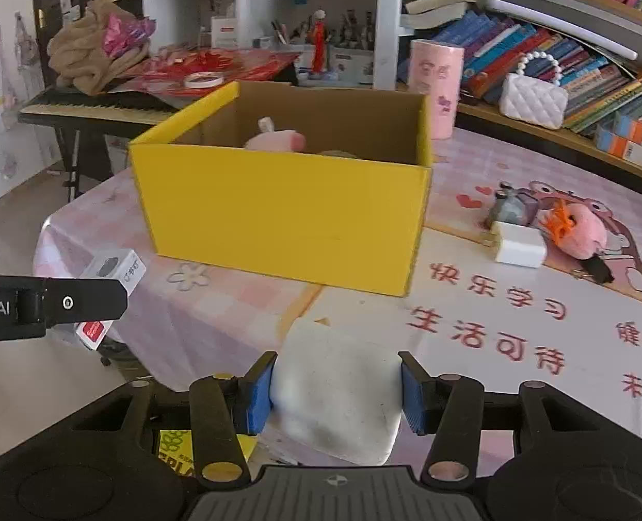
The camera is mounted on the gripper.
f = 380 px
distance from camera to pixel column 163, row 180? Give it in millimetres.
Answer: Depth: 298 millimetres.
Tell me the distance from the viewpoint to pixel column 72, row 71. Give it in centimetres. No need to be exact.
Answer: Looks like 89 centimetres.
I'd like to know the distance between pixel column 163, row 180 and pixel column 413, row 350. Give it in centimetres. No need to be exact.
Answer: Approximately 24 centimetres.
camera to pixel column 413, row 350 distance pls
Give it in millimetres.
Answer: 277 millimetres or so.
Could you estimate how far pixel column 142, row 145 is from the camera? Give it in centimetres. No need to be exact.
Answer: 28 centimetres or so.
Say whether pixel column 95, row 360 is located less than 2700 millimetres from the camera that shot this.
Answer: Yes
